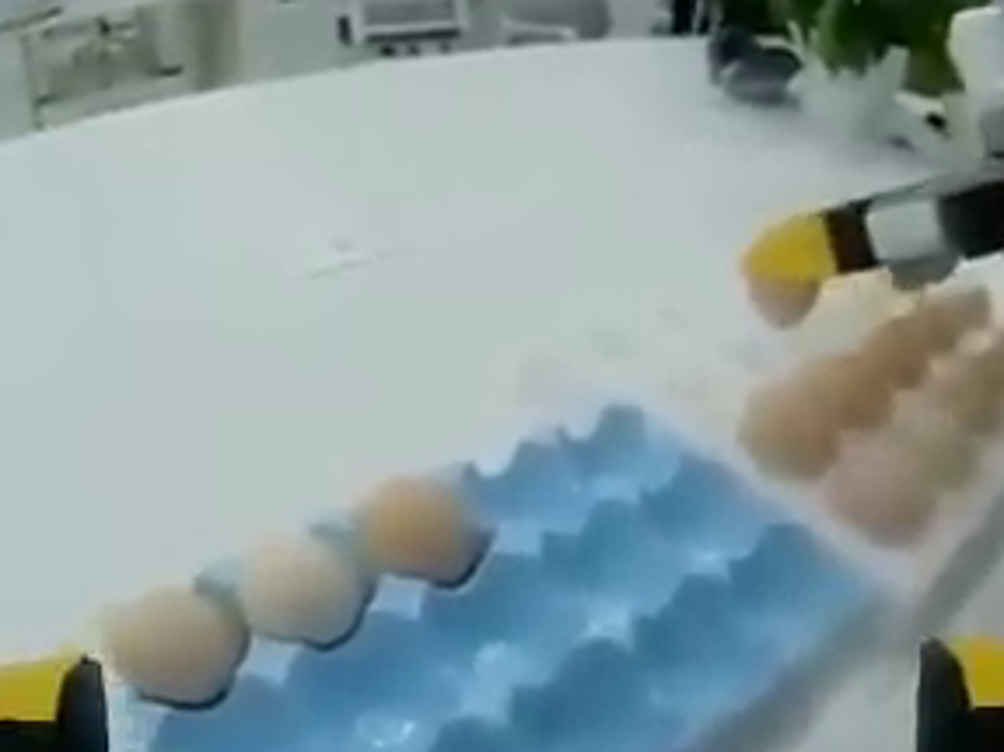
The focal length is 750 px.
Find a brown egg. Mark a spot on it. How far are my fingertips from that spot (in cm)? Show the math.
Where the fingertips would meet: at (486, 599), depth ≈ 12.4 cm
Brown egg: at (414, 526), depth ≈ 24.9 cm
Forward = object depth − fingertip depth = 24.9 − 12.4 = 12.5 cm
Right of the fingertips ≈ -2.7 cm
Down from the fingertips ≈ 2.3 cm
Distance = √(forward² + right² + down²) = √(12.5² + (-2.7)² + 2.3²) = 13.0 cm
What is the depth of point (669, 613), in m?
0.230
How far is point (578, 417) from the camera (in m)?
0.331
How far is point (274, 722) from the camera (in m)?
0.194
